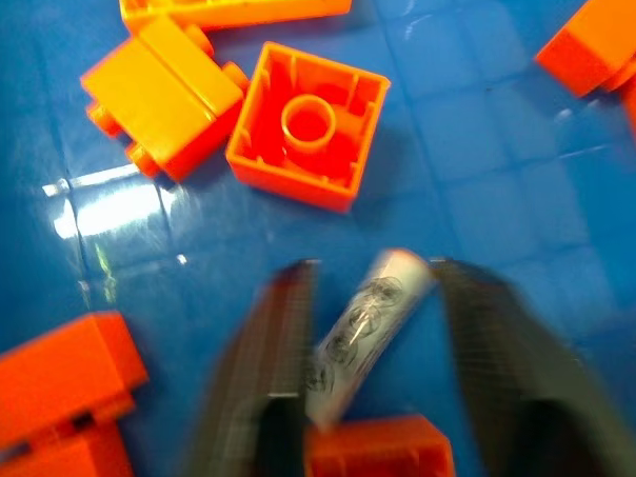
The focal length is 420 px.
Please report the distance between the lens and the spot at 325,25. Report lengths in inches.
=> Approx. 5.3 inches.
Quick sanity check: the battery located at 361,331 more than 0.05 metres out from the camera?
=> Yep.
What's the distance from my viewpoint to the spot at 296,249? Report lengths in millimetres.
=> Approx. 121 millimetres.
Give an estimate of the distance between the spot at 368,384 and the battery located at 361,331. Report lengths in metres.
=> Approx. 0.018 metres.
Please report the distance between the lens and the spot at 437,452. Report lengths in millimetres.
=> Approx. 93 millimetres.
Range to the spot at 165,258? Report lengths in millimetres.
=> Approx. 119 millimetres.
